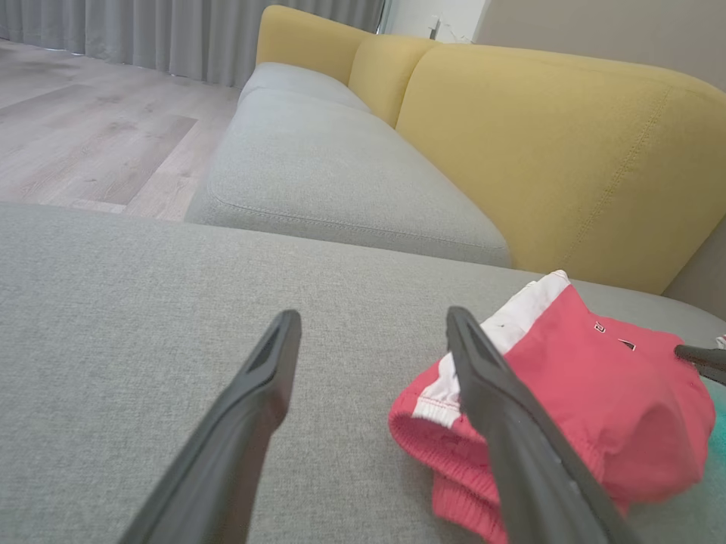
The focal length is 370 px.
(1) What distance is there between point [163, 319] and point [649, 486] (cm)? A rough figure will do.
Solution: 29 cm.
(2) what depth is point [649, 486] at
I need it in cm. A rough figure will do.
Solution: 17 cm.
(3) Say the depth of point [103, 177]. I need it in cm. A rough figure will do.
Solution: 122 cm.
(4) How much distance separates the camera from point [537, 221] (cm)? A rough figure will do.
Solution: 69 cm.
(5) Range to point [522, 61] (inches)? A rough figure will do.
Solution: 34 in.
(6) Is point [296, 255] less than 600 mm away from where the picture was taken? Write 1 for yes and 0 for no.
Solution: 1
